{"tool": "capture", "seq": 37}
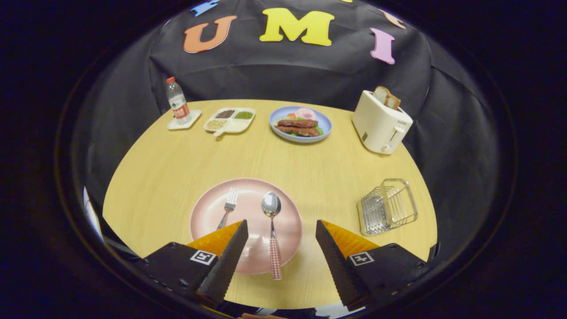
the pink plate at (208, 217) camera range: 21.9 cm
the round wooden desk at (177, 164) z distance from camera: 30.7 cm
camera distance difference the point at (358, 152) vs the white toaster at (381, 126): 7.3 cm
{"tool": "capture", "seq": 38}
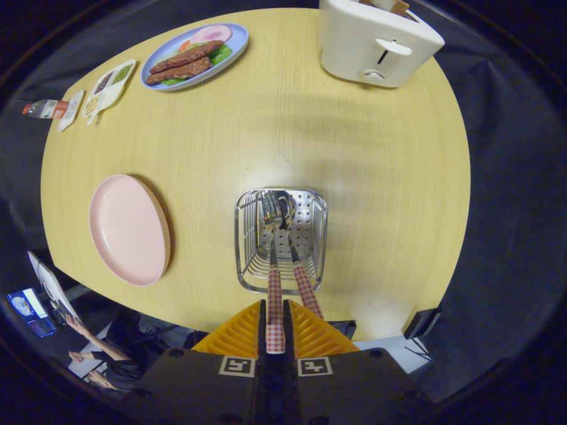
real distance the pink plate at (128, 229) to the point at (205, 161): 20.3 cm
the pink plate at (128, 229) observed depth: 28.3 cm
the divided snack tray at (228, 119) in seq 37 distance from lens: 43.0 cm
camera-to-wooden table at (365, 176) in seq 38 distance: 25.6 cm
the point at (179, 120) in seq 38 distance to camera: 25.4 cm
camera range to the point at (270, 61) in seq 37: 50.3 cm
